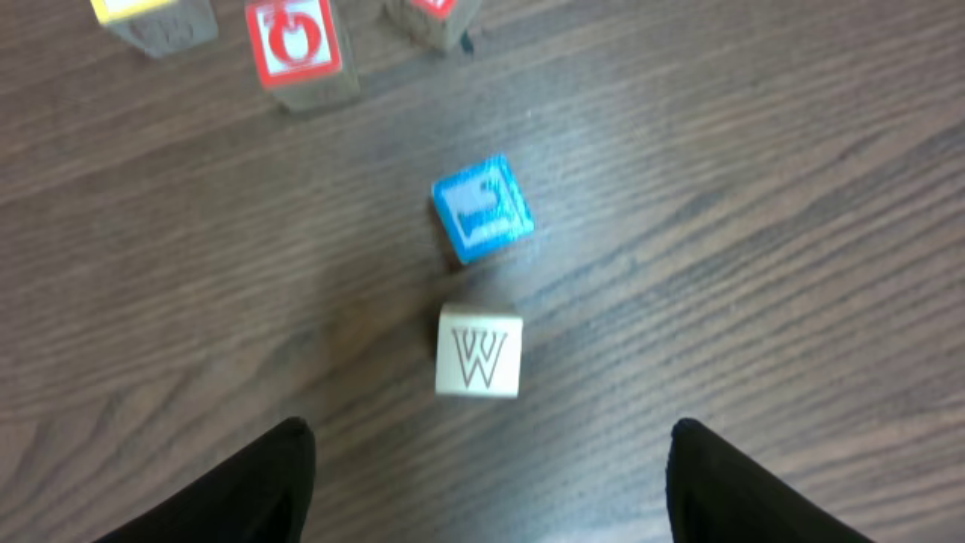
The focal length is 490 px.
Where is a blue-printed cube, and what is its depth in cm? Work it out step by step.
Pixel: (480, 202)
Edge pixels: (465, 171), (500, 248)
Size in the image = sqrt((500 - 465)^2 + (248 - 171)^2) = 85 px
True size: about 3.0 cm
Depth = focal length * true size / size in the image = 490 * 3.0 / 85 = 17.3 cm
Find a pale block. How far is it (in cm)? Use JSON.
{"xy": [162, 24], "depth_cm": 17.8}
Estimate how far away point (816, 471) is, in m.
0.211
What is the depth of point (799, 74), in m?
0.205
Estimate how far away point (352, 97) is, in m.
0.200
